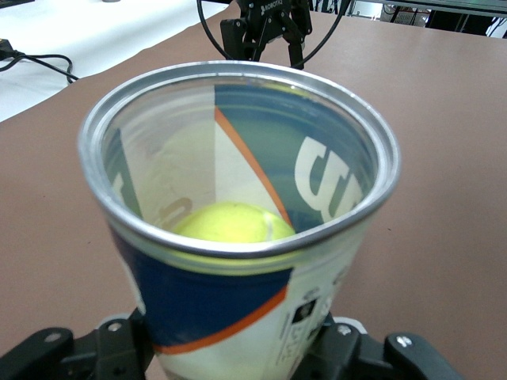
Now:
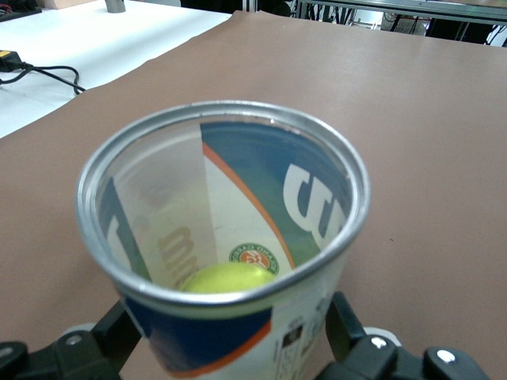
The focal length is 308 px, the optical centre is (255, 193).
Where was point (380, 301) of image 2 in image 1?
[378, 290]
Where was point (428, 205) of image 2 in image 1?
[426, 194]
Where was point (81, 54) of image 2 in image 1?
[74, 43]
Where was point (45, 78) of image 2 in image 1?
[37, 67]
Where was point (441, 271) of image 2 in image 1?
[440, 260]
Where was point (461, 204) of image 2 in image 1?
[460, 194]
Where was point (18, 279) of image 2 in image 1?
[8, 267]
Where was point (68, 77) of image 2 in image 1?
[61, 66]
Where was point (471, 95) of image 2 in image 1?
[471, 85]
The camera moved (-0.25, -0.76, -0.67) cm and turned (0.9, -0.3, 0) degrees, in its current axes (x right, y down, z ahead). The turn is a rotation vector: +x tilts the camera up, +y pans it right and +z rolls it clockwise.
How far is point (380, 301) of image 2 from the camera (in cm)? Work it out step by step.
In image 1: (378, 290)
Lens distortion: small
Without the rotation = (378, 290) rotated by (-0.9, 0.3, 0) degrees = (381, 296)
Disparity in y = 296 - 301 = -5 px, too small to triangulate
Depth: about 28.0 cm
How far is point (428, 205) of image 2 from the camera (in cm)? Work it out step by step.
In image 1: (426, 194)
Lens distortion: small
Without the rotation = (426, 194) rotated by (-0.9, 0.3, 0) degrees = (428, 199)
Disparity in y = 199 - 205 = -6 px, too small to triangulate
Depth: about 37.7 cm
